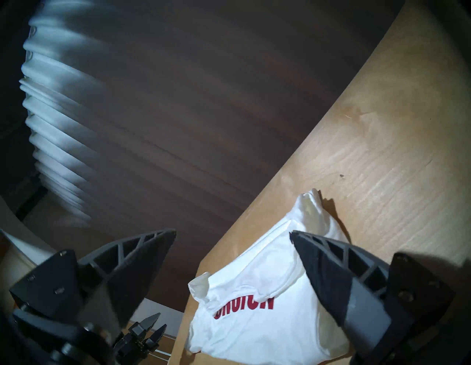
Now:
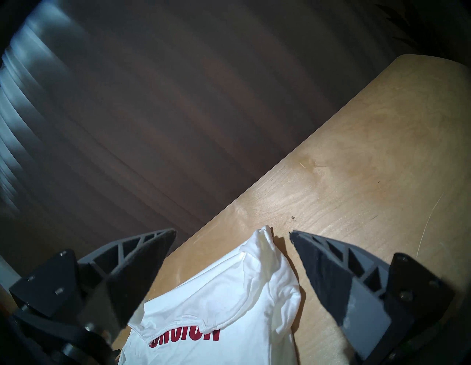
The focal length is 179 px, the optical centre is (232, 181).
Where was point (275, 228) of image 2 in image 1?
[323, 190]
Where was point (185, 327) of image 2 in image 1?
[244, 297]
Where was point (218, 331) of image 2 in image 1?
[272, 299]
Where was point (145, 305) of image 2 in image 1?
[209, 279]
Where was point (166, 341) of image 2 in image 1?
[228, 312]
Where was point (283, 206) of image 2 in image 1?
[329, 165]
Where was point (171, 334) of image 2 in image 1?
[231, 305]
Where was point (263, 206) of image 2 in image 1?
[308, 170]
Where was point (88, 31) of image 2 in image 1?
[106, 42]
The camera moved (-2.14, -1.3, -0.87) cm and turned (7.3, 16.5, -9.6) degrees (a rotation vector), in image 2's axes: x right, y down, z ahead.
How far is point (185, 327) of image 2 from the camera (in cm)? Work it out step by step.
In image 1: (244, 297)
Lens distortion: too large to triangulate
Depth ≈ 28.8 cm
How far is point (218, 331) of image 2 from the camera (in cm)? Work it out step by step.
In image 1: (272, 299)
Lens distortion: too large to triangulate
Depth ≈ 23.3 cm
